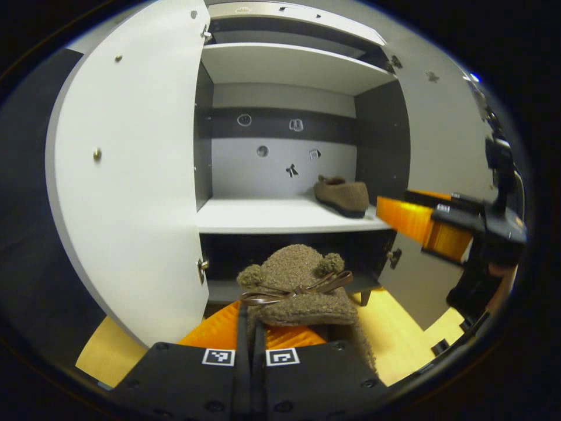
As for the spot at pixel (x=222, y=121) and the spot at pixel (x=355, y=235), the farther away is the spot at pixel (x=355, y=235).
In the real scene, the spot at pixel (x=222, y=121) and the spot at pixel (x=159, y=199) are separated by 45.5 cm, point to point.
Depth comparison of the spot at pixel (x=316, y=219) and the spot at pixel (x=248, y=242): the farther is the spot at pixel (x=248, y=242).
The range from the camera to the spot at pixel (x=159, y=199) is 17.0 cm.
